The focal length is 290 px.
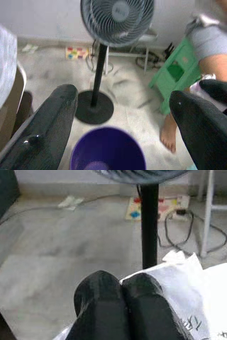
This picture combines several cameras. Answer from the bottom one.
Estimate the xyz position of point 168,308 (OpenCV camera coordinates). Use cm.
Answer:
(1.4, 1.4, 7.2)

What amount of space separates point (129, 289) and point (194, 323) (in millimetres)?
34

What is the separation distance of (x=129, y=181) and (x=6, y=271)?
817 mm

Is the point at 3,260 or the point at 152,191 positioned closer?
the point at 152,191

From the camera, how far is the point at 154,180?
449 millimetres

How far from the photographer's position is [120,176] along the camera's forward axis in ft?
1.52

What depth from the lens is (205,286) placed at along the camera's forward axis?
0.362 feet

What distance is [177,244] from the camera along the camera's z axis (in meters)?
1.14

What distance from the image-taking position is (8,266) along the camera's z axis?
3.734 ft

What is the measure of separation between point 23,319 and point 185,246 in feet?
2.16

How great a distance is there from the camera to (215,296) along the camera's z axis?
11.0cm

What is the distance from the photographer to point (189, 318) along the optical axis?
107 mm

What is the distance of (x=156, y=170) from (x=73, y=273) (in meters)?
0.70

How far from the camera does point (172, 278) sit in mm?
109

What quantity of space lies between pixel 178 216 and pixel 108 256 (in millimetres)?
371

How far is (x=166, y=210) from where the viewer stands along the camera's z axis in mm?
1311

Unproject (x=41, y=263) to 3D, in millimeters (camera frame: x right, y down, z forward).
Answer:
(-289, 37, 1133)

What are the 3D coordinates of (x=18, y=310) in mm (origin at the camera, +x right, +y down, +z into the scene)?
(-333, 195, 972)

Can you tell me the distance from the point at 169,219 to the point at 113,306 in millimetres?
1224
